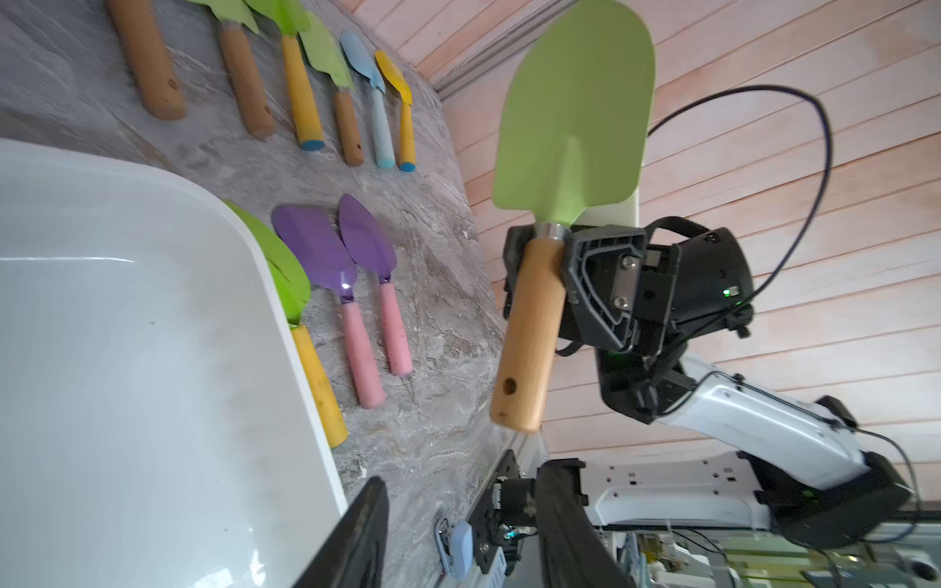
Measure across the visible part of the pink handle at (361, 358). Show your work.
True size ≈ 10.0 cm
Endpoints: (348, 303), (374, 407)
Size in the image = √((374 - 348)² + (407 - 303)²) = 107 px
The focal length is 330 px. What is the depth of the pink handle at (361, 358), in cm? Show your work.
Distance = focal length × true size / size in the image = 330 × 10.0 / 107 = 30.8 cm
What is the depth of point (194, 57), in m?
0.26
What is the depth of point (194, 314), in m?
0.21
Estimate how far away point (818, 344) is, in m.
0.58
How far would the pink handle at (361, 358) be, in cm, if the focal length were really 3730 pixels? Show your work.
Distance = focal length × true size / size in the image = 3730 × 10.0 / 107 = 348.6 cm
